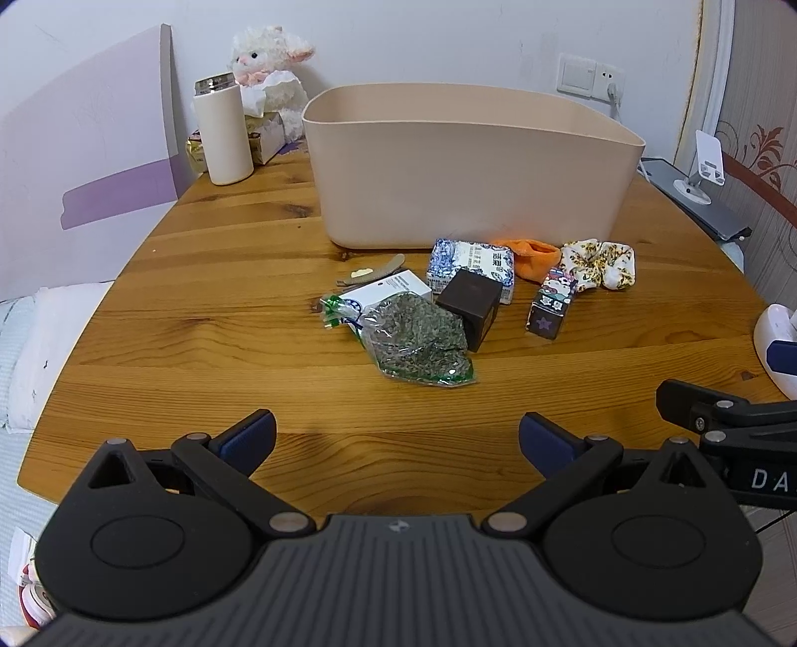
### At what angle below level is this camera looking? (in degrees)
45 deg

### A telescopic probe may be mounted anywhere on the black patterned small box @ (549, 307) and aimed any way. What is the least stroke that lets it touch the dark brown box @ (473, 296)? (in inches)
0.9 inches

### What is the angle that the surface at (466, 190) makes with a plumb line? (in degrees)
5 deg

